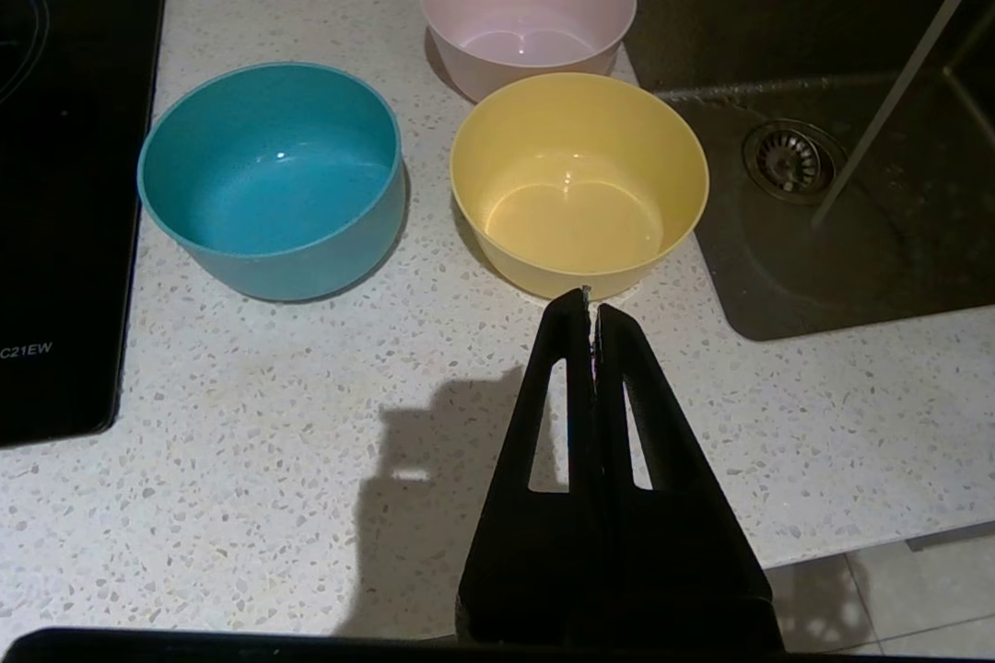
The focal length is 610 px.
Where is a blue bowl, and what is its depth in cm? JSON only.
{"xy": [273, 174], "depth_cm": 32.9}
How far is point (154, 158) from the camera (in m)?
0.274
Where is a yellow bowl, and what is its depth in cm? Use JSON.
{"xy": [578, 183], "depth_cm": 34.0}
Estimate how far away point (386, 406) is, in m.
0.286
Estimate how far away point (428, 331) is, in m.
0.303
